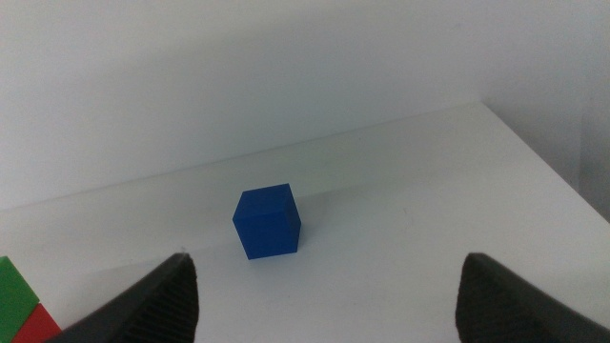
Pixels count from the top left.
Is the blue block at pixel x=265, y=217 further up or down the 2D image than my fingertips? up
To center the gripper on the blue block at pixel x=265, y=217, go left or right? left
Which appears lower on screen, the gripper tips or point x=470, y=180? the gripper tips
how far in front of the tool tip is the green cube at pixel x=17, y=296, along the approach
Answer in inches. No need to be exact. roughly 7in
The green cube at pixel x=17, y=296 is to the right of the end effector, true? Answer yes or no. no
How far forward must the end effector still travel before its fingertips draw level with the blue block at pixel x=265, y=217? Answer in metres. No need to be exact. roughly 0.26m
